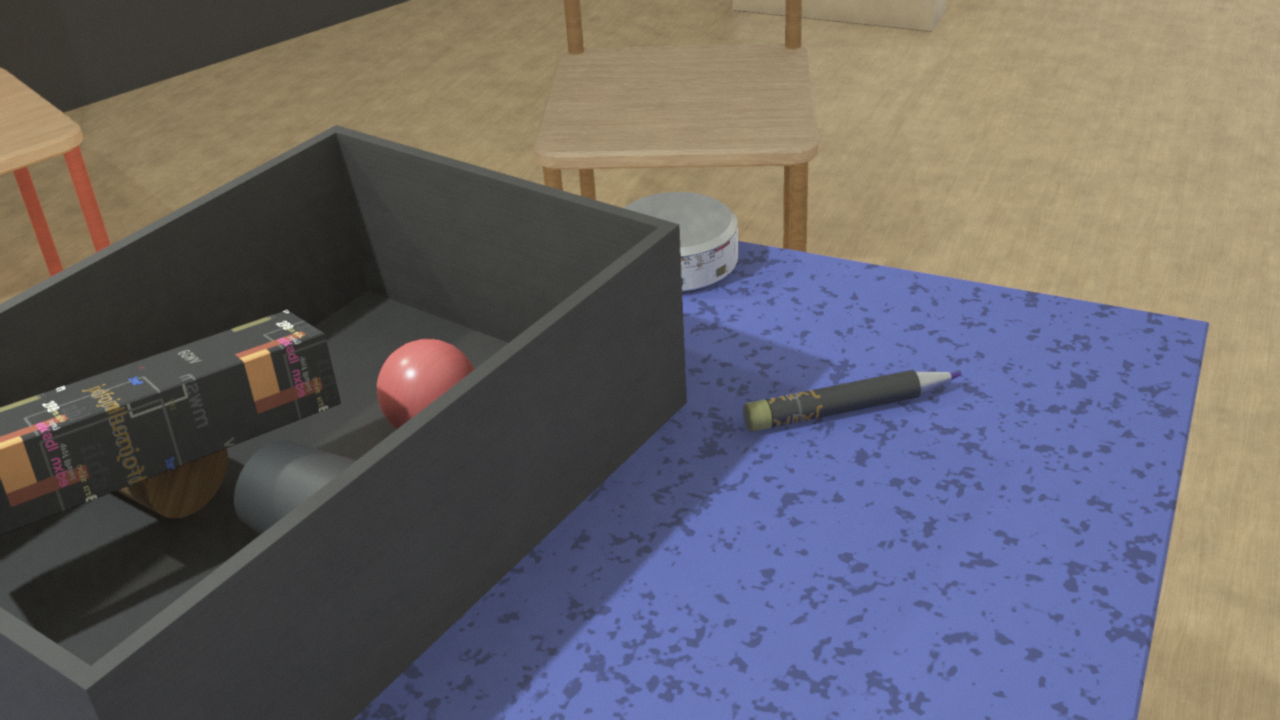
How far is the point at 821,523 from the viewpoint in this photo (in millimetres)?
698

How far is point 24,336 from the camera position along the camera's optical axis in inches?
27.52

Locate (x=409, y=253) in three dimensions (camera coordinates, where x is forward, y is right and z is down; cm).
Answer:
(85.9, -14.7, -6.8)

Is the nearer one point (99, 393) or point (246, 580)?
point (246, 580)

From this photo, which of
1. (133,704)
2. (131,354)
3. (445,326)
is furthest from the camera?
(445,326)

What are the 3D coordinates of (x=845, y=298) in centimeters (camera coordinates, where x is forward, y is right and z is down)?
(87.3, 13.4, -4.0)

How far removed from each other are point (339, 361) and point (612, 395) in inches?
8.41

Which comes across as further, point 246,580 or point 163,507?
point 163,507

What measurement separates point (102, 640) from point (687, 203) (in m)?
0.46

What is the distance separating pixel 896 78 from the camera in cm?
331.4

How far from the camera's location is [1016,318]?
2.768 ft

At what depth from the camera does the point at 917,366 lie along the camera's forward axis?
2.649ft

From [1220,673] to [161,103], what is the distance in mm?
2807

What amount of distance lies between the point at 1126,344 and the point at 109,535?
1.954ft

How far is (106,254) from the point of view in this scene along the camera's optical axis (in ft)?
2.39

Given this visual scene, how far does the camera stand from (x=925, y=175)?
2892 mm

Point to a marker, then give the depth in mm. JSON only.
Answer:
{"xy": [841, 398], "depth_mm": 763}

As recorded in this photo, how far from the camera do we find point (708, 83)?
2.22 m
